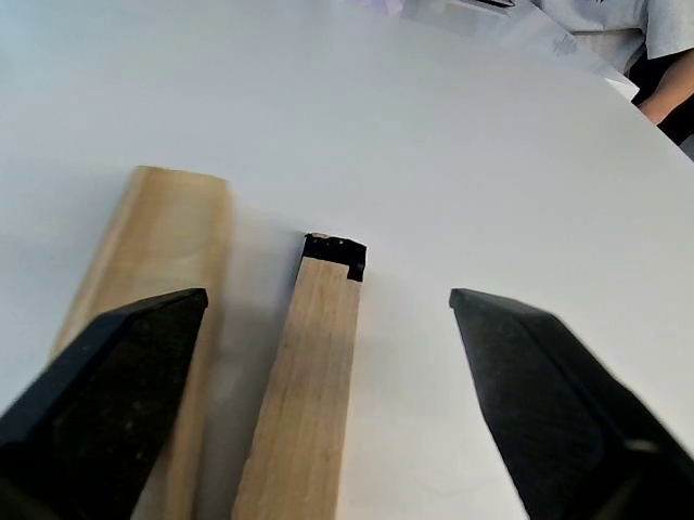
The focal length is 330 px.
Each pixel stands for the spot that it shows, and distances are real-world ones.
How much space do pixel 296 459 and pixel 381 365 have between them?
0.05 m

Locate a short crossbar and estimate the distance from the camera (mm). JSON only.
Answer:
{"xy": [310, 356], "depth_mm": 107}

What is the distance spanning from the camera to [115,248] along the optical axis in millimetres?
118

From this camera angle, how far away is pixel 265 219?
0.518ft

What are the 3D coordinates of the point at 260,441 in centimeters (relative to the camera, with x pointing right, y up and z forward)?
(-2.2, -4.4, 9.0)

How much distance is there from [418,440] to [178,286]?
0.10m

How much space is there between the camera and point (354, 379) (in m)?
0.12

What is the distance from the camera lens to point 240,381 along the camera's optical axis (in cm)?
11.2

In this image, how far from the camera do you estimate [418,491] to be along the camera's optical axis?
10.0 centimetres

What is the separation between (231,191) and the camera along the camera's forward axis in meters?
0.17

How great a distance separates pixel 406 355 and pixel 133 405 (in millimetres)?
90

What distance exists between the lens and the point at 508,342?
71mm

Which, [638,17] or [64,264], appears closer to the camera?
[64,264]

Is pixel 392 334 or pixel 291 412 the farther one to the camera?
pixel 392 334

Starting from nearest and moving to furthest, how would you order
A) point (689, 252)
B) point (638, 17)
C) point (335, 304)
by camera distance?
point (335, 304) → point (689, 252) → point (638, 17)

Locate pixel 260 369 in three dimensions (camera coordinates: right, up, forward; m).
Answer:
(-0.028, -0.032, 0.116)

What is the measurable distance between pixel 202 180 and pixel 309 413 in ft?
0.36

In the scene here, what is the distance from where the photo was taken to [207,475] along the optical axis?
9.5 cm
